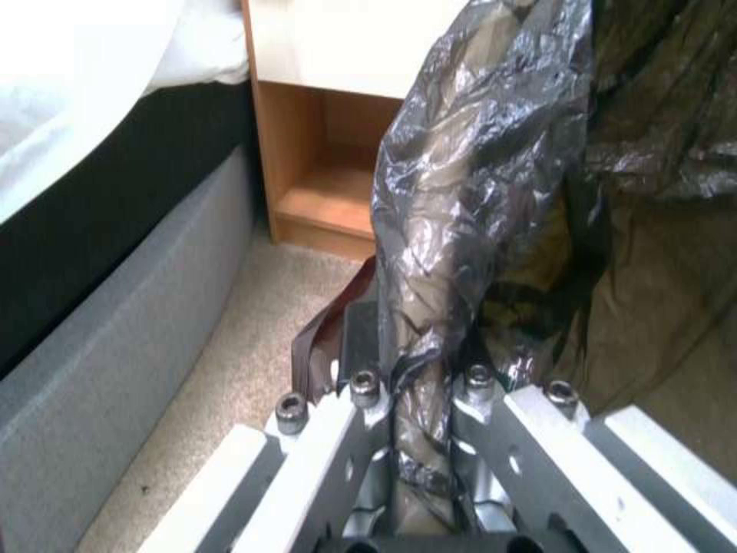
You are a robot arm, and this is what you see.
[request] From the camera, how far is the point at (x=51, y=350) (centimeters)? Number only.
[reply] 36.6
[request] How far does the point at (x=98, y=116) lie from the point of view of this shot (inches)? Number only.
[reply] 12.8
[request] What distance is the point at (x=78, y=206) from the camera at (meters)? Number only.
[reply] 0.373
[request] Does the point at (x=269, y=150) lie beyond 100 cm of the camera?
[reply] No
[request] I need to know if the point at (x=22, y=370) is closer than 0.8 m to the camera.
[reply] Yes
